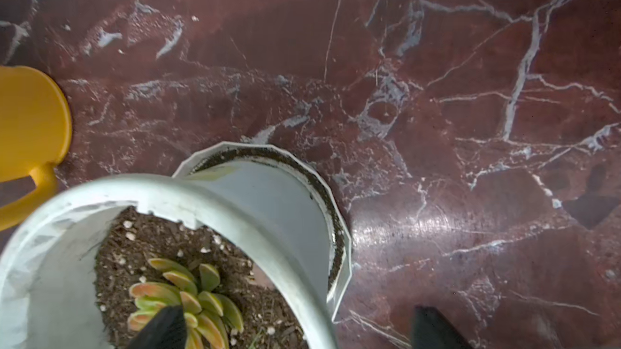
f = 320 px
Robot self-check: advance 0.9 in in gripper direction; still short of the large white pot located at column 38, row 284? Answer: Yep.
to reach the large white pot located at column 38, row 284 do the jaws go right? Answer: Nope.
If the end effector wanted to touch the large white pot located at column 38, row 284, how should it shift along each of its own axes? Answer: Left: 5.0 in, down: 1.6 in and forward: 1.9 in.
